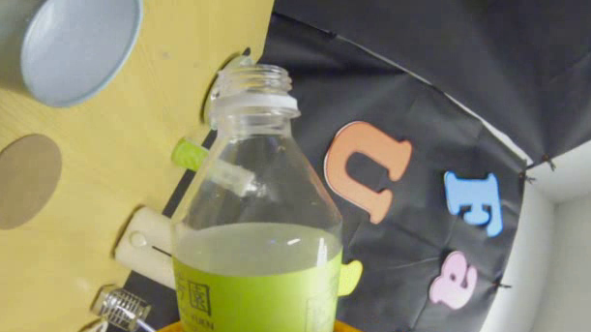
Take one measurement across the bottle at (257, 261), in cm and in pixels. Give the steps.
Physical span ≈ 5.3 cm
Edge pixels: (174, 259), (339, 263)
Apparent span = √((339 - 174)² + (263 - 259)²) = 165 px
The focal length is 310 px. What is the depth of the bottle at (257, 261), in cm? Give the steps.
Distance = focal length × physical span / apparent span = 310 × 5.3 / 165 = 10.0 cm
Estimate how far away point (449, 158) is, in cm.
104.1
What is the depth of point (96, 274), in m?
0.618
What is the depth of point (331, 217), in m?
0.103
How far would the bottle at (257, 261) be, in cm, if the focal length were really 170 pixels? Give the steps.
Distance = focal length × physical span / apparent span = 170 × 5.3 / 165 = 5.5 cm
